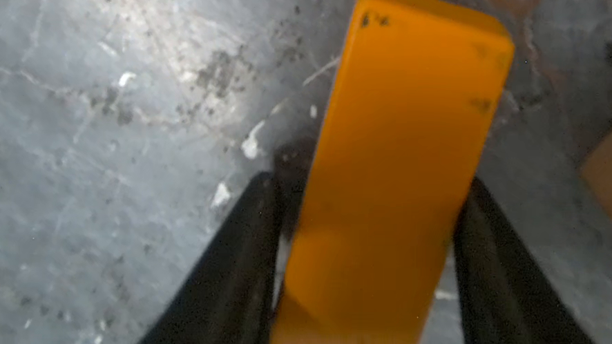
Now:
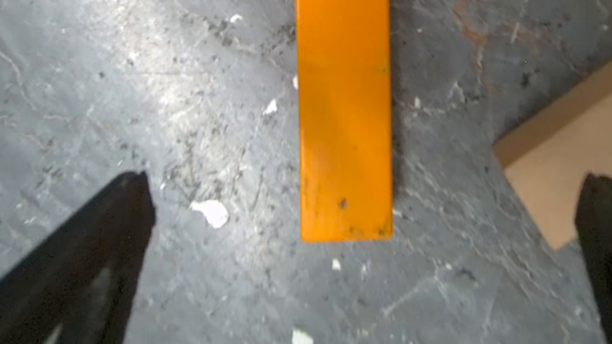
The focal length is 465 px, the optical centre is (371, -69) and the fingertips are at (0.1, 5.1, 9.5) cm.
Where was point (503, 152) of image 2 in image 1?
[607, 183]
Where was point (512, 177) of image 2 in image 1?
out of view
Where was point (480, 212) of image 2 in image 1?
[580, 265]
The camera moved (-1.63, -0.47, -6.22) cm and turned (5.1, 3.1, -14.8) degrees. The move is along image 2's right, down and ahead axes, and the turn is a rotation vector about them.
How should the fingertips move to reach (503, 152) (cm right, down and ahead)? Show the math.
In image 1: (607, 183)
Lens distortion: small
Corrected for the turn = (607, 183) rotated by (-5.1, -3.1, 14.8) degrees = (510, 285)
Shift in y = 285 - 152 = 133 px
Pixels from centre = 285 - (-69) = 354 px
Depth = (focal length × move down - pixels from centre × move ahead) / shift = (465 × (-0.47) - 354 × (-6.22)) / 133 = (-218.55 - (-2201.88)) / 133 = 1983.33 / 133 = 14.9 cm
Right of the camera ≈ 4.3 cm
Down from the camera ≈ 6.6 cm
From the fingertips = (right, down, depth) - fingertips = (4.3, 6.6, 14.9) - (0.1, 5.1, 9.5) = (4.2, 1.5, 5.4) cm
Between the fingers? no
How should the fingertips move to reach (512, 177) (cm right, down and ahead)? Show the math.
In image 1: out of view, so can't triangulate
Depth by eye ≈ 14.1 cm
Right of the camera ≈ 4.3 cm
Down from the camera ≈ 7.0 cm
From the fingertips = (right, down, depth) - fingertips = (4.3, 7.0, 14.1) - (0.1, 5.1, 9.5) = (4.2, 1.9, 4.6) cm
Between the fingers? no
